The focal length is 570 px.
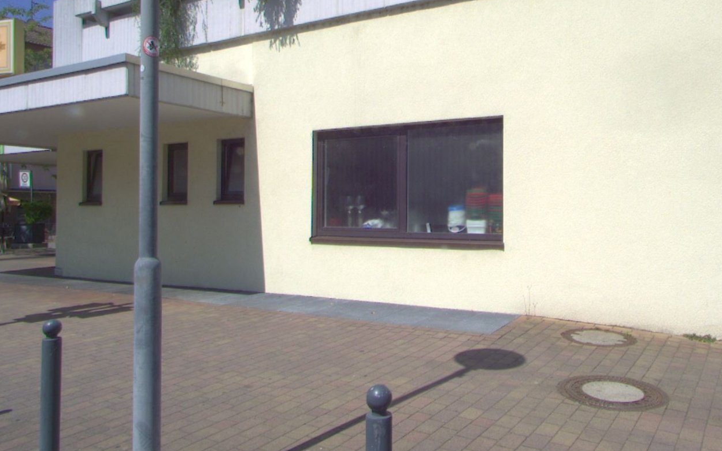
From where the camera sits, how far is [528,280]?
6540 millimetres

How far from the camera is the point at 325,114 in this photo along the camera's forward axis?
8188 mm

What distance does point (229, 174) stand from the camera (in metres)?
9.49

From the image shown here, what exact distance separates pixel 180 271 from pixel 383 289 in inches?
159

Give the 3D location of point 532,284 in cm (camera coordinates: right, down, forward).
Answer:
(202, 67, 653)

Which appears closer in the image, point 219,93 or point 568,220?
point 568,220

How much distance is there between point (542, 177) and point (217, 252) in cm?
520

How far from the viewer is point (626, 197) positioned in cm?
590

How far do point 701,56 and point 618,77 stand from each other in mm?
839

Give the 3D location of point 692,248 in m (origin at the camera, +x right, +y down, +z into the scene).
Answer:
(3.43, 0.23, 5.55)

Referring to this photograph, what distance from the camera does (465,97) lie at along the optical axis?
696cm

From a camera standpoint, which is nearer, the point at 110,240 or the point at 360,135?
the point at 360,135

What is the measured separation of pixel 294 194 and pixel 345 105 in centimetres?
153

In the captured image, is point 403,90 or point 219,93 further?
point 219,93

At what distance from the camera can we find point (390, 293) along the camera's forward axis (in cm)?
765

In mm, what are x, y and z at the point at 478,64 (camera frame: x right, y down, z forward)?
(1465, -1918, 6828)

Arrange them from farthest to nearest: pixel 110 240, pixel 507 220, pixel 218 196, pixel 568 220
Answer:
pixel 110 240, pixel 218 196, pixel 507 220, pixel 568 220

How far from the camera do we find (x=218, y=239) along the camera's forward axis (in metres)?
9.50

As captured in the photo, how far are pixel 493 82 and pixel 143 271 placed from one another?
704 cm

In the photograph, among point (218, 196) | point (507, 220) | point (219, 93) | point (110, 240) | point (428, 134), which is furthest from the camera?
point (110, 240)

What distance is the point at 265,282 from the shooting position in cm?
890

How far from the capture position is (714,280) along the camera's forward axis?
17.9ft

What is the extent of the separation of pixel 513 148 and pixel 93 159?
860 cm
